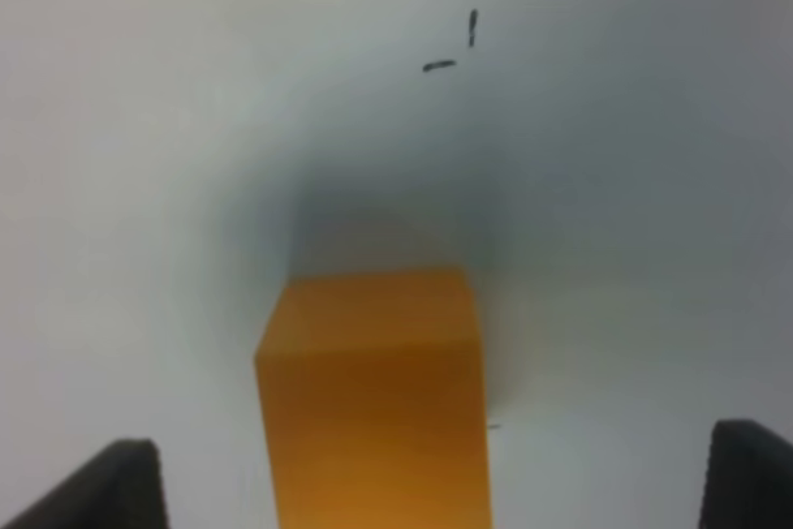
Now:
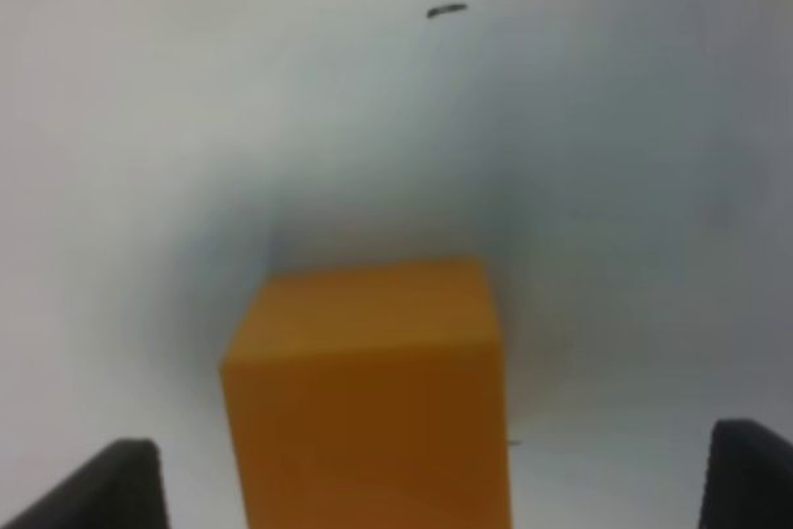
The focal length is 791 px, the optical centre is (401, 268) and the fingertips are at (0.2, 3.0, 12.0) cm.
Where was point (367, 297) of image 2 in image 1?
[373, 303]
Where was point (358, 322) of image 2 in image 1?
[367, 324]
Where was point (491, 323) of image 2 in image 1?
[472, 324]
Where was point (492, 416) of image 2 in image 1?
[476, 400]
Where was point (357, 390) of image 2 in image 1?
[368, 379]
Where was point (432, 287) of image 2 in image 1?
[427, 294]
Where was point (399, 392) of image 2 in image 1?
[401, 381]
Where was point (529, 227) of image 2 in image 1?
[509, 243]
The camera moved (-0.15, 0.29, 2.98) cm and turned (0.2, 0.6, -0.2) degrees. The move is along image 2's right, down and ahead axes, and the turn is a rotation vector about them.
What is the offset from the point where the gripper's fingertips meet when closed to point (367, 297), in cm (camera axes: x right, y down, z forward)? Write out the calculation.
Match in image 1: (373, 303)
Lens distortion: small
Corrected for the turn = (373, 303) rotated by (-0.2, -0.6, 0.2) degrees = (365, 306)
Disparity in y = 306 - 297 = 9 px, too small to triangulate
Estimated depth ≈ 13.9 cm
Right of the camera = (x - centre x) × depth / focal length = (367 - 401) × 13.9 / 791 = -0.6 cm
Down from the camera = (y - centre y) × depth / focal length = (297 - 268) × 13.9 / 791 = 0.5 cm
From the fingertips = (right, down, depth) - fingertips = (-0.6, 0.5, 13.9) - (0.2, 3.0, 12.0) = (-0.8, -2.5, 1.9) cm
If I closed now, would that point be between the fingertips? no
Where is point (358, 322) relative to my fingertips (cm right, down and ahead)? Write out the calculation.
Match in image 1: (367, 324)
Lens distortion: small
Corrected for the turn = (367, 324) rotated by (-0.2, -0.6, 0.2) degrees = (358, 327)
Disparity in y = 327 - 322 = 5 px, too small to triangulate
Estimated depth ≈ 12.7 cm
Right of the camera = (x - centre x) × depth / focal length = (358 - 401) × 12.7 / 791 = -0.7 cm
Down from the camera = (y - centre y) × depth / focal length = (322 - 268) × 12.7 / 791 = 0.9 cm
From the fingertips = (right, down, depth) - fingertips = (-0.7, 0.9, 12.7) - (0.2, 3.0, 12.0) = (-0.9, -2.1, 0.7) cm
If I closed now, would that point be between the fingertips? maybe
